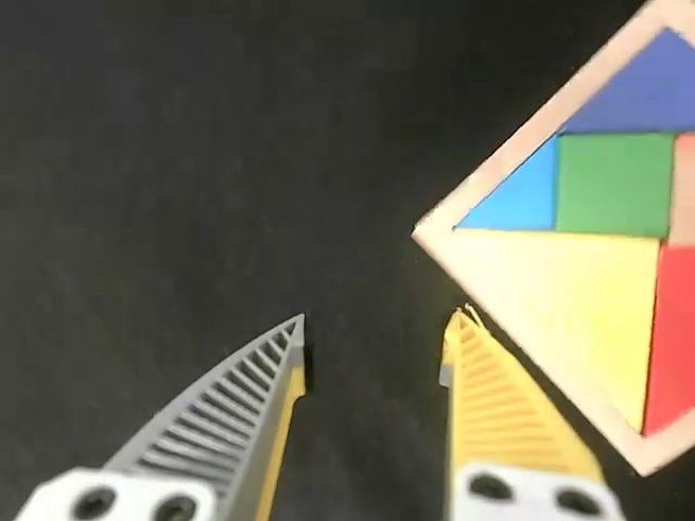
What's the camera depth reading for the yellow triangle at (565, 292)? about 18cm
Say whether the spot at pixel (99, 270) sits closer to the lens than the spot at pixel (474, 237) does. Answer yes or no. no
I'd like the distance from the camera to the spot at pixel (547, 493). about 7cm
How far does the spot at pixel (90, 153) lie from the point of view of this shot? about 23cm
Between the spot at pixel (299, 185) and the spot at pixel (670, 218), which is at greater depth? the spot at pixel (299, 185)
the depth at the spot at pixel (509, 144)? about 18cm
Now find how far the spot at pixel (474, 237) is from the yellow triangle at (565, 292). about 4cm
